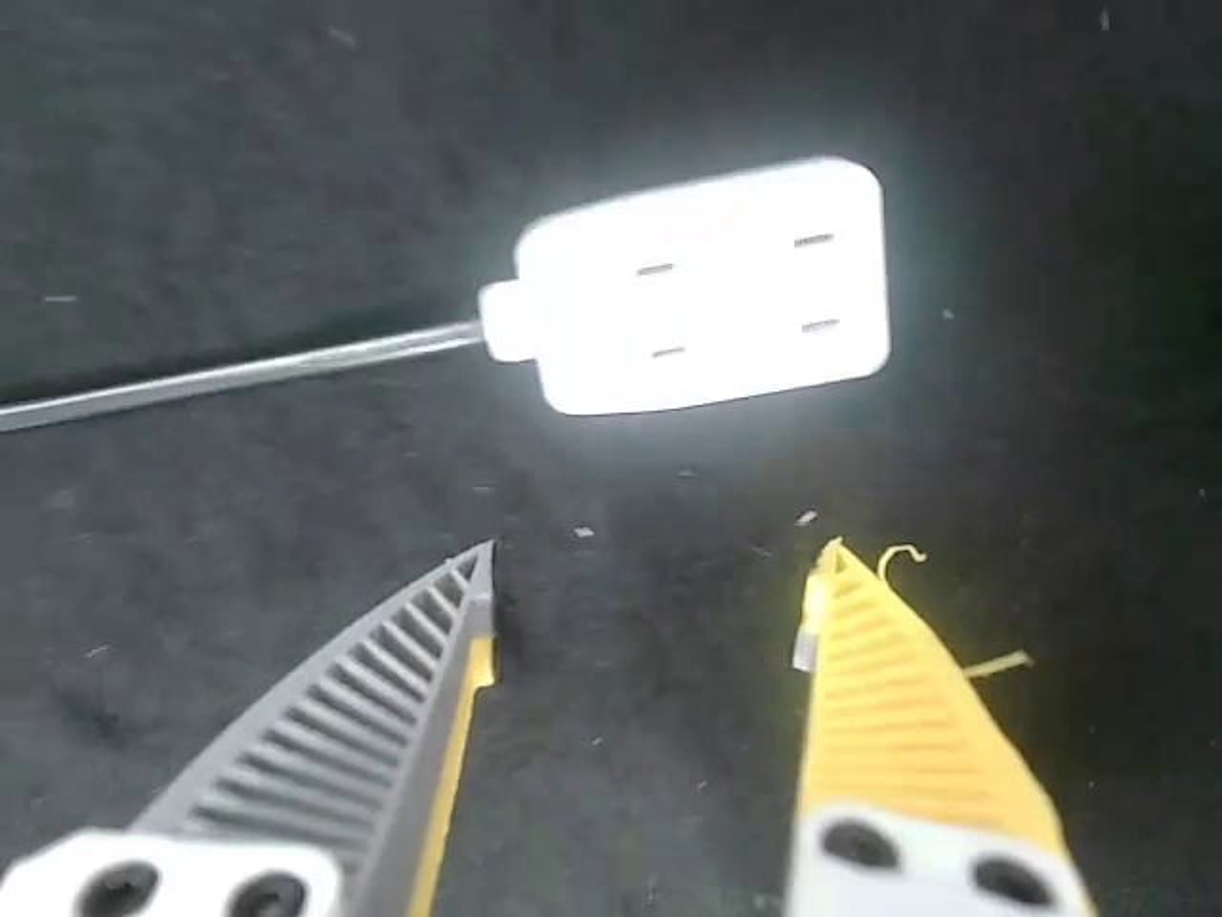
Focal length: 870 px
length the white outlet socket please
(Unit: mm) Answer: 60
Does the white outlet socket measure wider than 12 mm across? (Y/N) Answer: Y.
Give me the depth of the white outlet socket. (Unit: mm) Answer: 121
